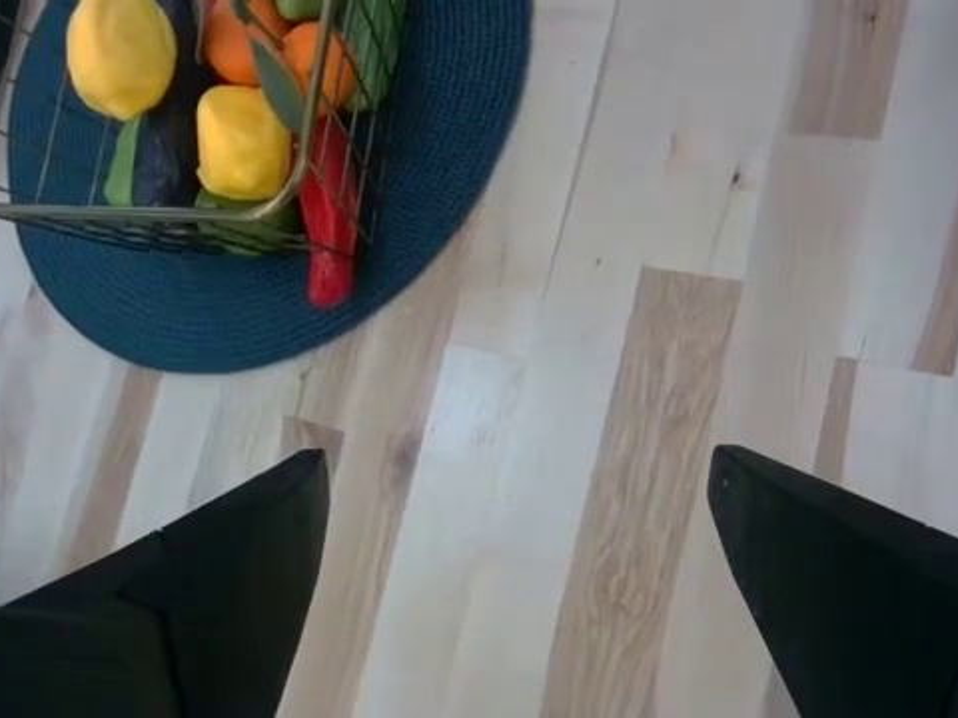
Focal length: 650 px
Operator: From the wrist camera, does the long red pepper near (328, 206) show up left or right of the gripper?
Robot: left
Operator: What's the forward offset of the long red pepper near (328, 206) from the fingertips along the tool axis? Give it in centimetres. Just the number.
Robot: 23.9
